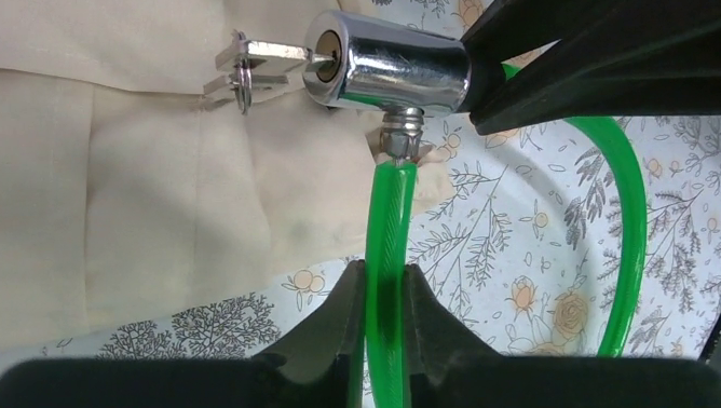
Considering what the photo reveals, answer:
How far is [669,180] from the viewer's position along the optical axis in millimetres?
309

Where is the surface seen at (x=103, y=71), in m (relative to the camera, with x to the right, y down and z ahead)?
(-0.087, -0.045, 0.164)

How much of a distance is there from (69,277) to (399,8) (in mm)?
206

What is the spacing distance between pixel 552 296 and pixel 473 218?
0.243ft

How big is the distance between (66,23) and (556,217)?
0.861 ft

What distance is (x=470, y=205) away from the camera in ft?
0.884

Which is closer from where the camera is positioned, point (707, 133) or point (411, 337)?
point (411, 337)

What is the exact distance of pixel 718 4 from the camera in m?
0.080

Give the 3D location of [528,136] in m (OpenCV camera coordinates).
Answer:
(0.104, -0.042, 0.280)

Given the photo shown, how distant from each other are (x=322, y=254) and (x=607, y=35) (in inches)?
6.02

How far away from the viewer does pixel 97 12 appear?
6.60 inches

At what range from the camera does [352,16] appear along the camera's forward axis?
107 millimetres

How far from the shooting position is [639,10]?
0.092 meters

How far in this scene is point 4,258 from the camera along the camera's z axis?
15.8 cm

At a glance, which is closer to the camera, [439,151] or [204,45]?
[204,45]

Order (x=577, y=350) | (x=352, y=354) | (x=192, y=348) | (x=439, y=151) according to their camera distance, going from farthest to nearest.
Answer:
(x=577, y=350)
(x=439, y=151)
(x=192, y=348)
(x=352, y=354)

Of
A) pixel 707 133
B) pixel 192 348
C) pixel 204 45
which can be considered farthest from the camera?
pixel 707 133

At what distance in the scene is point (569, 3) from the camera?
12.3 centimetres

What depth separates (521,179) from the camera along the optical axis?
0.914ft

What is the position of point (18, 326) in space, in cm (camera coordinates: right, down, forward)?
(-12.3, 4.4, 17.5)

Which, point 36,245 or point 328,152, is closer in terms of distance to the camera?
point 36,245

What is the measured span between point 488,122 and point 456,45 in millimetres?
24

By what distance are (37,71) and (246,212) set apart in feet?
0.261
